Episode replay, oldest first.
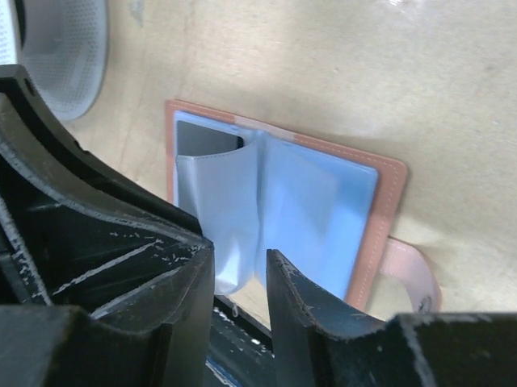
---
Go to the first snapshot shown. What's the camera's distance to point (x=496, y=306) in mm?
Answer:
Approximately 161 millimeters.
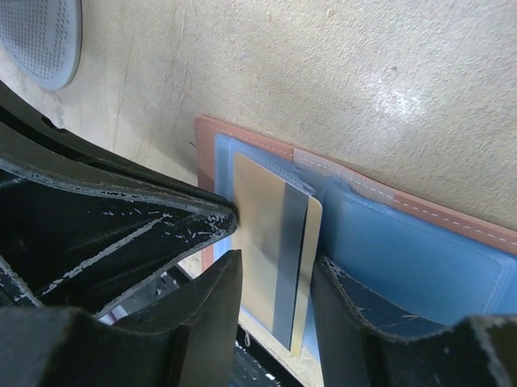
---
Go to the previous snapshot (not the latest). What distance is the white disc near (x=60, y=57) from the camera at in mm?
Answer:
Approximately 298 millimeters.
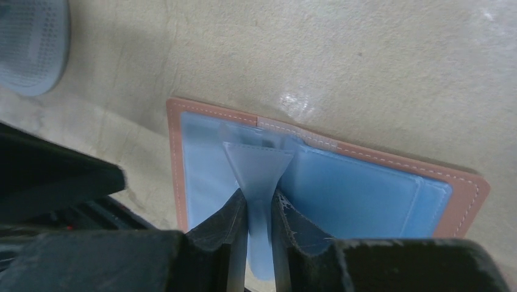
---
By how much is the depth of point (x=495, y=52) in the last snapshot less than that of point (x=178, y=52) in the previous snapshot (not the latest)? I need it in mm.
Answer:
74 millimeters.
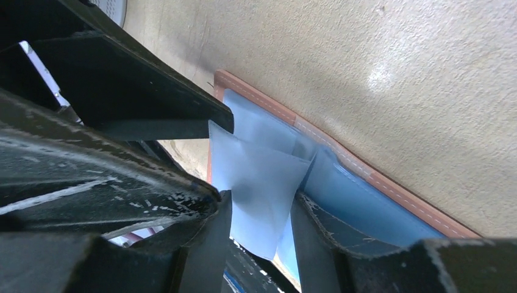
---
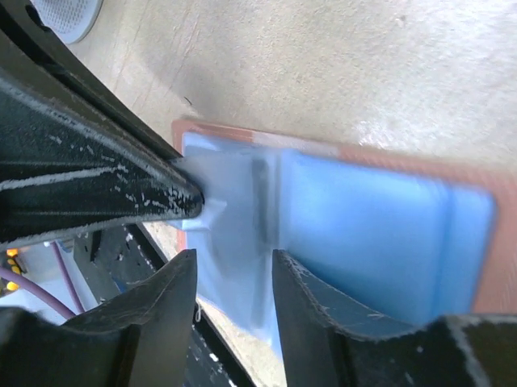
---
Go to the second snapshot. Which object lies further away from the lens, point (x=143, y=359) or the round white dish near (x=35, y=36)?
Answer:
The round white dish near (x=35, y=36).
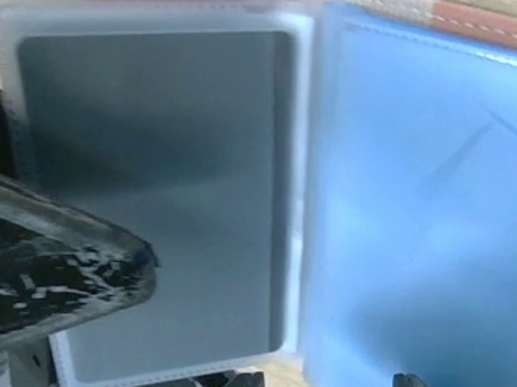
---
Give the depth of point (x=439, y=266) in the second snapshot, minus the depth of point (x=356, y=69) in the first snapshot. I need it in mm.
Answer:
-58 millimeters.
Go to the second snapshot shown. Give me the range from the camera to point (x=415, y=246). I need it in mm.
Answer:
Approximately 109 millimeters.
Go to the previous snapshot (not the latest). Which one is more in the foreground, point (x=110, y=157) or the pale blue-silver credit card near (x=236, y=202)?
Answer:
Point (x=110, y=157).
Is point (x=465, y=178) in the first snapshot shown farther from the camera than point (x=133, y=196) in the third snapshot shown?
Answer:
No.
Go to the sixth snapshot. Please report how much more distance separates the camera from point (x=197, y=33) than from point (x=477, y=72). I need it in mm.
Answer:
Approximately 21 millimeters.
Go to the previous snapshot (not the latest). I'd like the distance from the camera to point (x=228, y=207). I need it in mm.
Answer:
Approximately 157 millimeters.
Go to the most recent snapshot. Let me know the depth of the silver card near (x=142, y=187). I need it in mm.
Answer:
Approximately 148 millimeters.
